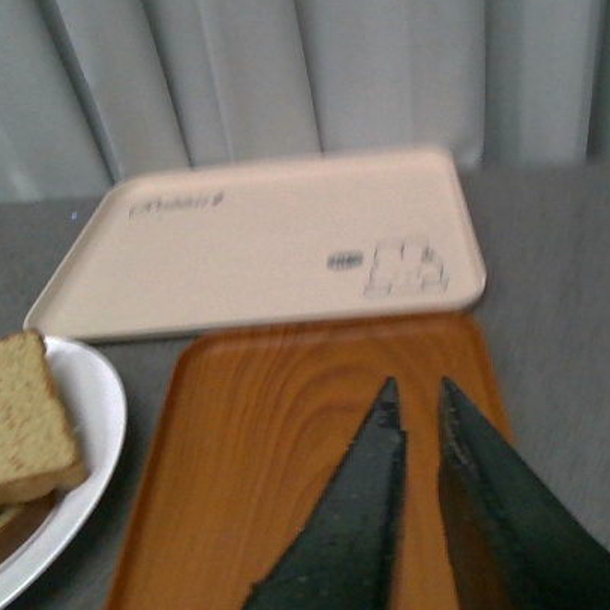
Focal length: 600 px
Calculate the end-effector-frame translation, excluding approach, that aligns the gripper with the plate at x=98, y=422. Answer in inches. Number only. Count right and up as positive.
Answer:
-6.6, -8.0
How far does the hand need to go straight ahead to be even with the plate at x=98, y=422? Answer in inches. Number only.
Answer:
7.5
